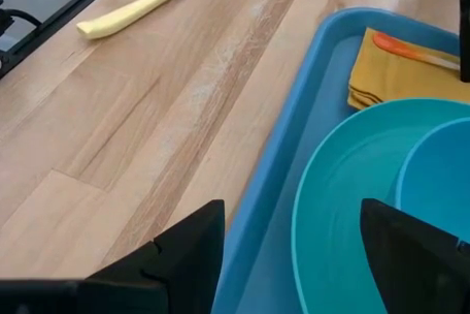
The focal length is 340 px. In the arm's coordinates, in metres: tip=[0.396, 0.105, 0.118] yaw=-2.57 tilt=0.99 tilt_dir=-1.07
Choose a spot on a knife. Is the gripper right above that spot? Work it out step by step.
Knife: pixel (105, 25)
Going straight down, the gripper lands at: (255, 298)
Offset right in the picture ≈ -0.143 m
Offset up in the picture ≈ 0.225 m
Picture right, in the arm's axes = (cos(yaw), sin(yaw)) = (cos(-2.57), sin(-2.57)) = (-0.841, -0.541)
Picture up, in the arm's axes = (-sin(yaw), cos(yaw)) = (0.541, -0.841)
Move = offset right × picture right + offset up × picture up = -0.143 × (-0.841, -0.541) + 0.225 × (0.541, -0.841) = (0.242, -0.112) m
Goal = tip + move = (0.396, 0.105) + (0.242, -0.112) = (0.638, -0.007) m
Distance to move = √(0.242² + (-0.112)²) = 0.267 m
Lined up (within 0.02 m)? 0.267 ≥ 0.02, so no
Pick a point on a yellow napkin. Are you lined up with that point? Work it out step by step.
Yellow napkin: pixel (392, 76)
Going straight down, the gripper lands at: (255, 298)
Offset right in the picture ≈ 0.126 m
Offset up in the picture ≈ 0.196 m
Picture right, in the arm's axes = (cos(yaw), sin(yaw)) = (cos(-2.57), sin(-2.57)) = (-0.841, -0.541)
Picture up, in the arm's axes = (-sin(yaw), cos(yaw)) = (0.541, -0.841)
Move = offset right × picture right + offset up × picture up = 0.126 × (-0.841, -0.541) + 0.196 × (0.541, -0.841) = (0.000, -0.233) m
Goal = tip + move = (0.396, 0.105) + (0.000, -0.233) = (0.396, -0.128) m
Distance to move = √(0.000² + (-0.233)²) = 0.233 m
Lined up (within 0.02 m)? 0.233 ≥ 0.02, so no
